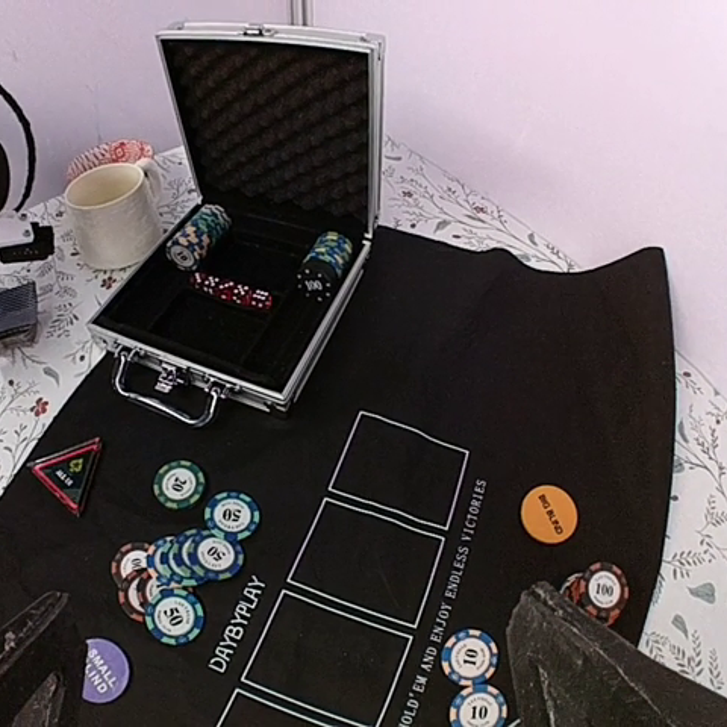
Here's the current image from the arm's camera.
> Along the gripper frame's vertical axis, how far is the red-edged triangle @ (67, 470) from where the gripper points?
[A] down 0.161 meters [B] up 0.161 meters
A
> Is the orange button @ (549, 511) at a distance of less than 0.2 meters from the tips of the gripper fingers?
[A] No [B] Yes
A
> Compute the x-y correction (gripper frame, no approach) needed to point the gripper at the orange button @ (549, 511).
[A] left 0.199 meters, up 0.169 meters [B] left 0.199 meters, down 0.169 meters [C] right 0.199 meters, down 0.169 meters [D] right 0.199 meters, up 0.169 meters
C
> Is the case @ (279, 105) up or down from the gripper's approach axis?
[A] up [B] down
A
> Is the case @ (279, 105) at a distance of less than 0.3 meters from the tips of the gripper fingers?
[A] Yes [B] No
B
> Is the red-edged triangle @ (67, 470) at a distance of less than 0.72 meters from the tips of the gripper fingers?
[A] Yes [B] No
A
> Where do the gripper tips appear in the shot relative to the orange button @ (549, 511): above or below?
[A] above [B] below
B
